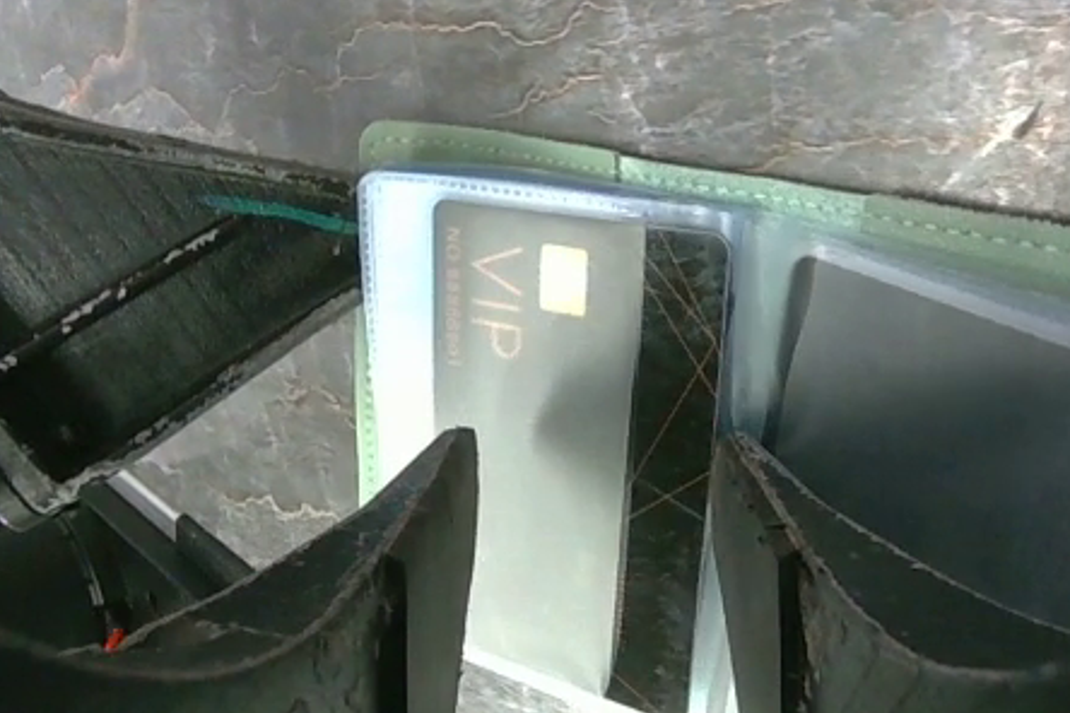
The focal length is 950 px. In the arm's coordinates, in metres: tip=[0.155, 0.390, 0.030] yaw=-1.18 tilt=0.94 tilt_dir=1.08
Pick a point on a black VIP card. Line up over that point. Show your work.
Black VIP card: pixel (579, 326)
Going straight down, the gripper lands at: (618, 444)
Error right in the picture: about -0.006 m
Error up in the picture: about 0.019 m
Picture right, in the arm's axes = (cos(yaw), sin(yaw)) = (cos(-1.18), sin(-1.18)) = (0.381, -0.925)
Picture up, in the arm's axes = (-sin(yaw), cos(yaw)) = (0.925, 0.381)
Move = error right * picture right + error up * picture up = -0.006 * (0.381, -0.925) + 0.019 * (0.925, 0.381) = (0.015, 0.013) m
New position = tip + move = (0.155, 0.390) + (0.015, 0.013) = (0.170, 0.403) m
Distance to move = sqrt(0.015^2 + 0.013^2) = 0.01985 m
Already lined up (within 0.02 m)? 0.01985 < 0.02, so yes
